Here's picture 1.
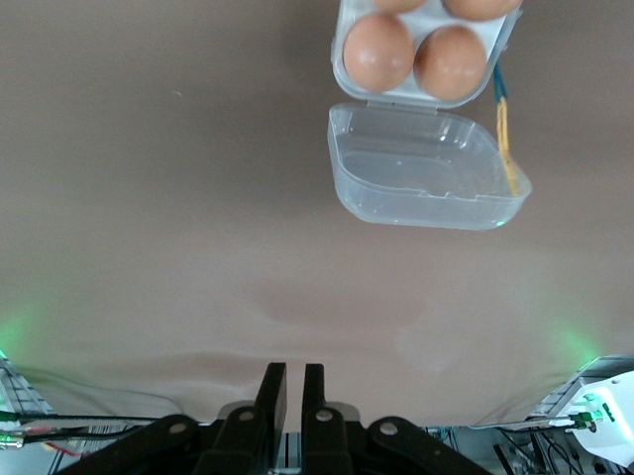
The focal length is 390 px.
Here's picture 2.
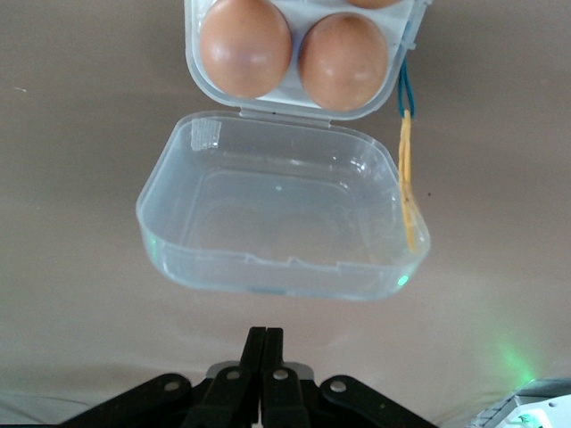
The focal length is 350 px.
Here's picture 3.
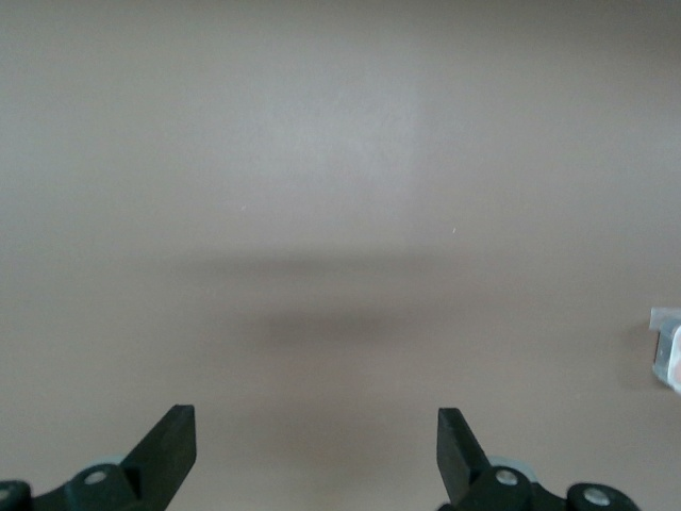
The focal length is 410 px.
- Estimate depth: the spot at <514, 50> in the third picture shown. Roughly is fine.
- 0.51 m.
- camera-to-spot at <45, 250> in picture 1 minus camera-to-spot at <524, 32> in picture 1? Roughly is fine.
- 0.11 m.
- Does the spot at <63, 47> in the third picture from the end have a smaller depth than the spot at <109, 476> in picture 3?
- No.
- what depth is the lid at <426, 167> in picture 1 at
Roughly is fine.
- 0.25 m.
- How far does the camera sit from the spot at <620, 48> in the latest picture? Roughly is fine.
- 0.51 m.
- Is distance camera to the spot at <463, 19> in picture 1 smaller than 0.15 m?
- No.
